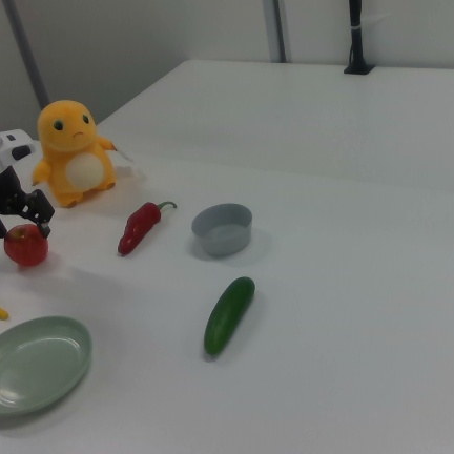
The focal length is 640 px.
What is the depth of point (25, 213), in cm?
117.6
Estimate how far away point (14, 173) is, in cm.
114.5
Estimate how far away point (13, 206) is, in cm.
116.6
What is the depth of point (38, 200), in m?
1.161
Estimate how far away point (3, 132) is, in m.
1.138
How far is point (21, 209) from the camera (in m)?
1.178
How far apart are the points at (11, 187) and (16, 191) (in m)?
0.016
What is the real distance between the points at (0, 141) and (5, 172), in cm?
6.0
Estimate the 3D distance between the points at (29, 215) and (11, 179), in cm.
8.2
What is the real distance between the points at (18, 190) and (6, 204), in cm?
4.0
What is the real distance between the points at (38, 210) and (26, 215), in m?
0.027
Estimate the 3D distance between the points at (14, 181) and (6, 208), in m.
0.059
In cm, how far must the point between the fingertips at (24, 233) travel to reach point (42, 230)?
5.4
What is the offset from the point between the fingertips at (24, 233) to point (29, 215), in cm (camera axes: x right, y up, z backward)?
3.2, 3.6, 5.9
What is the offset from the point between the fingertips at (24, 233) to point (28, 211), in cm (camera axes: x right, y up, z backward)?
2.9, 4.4, 5.6
